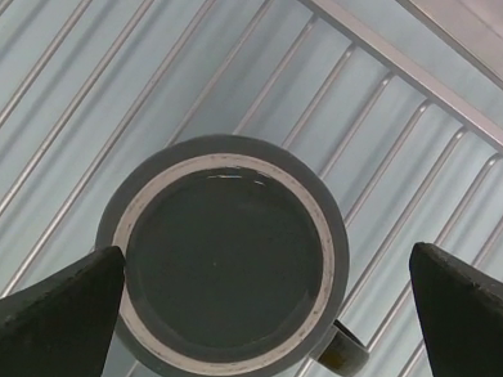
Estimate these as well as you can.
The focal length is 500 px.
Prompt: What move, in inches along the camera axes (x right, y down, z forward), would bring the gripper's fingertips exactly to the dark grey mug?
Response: (-0.5, -0.3, 0.5)

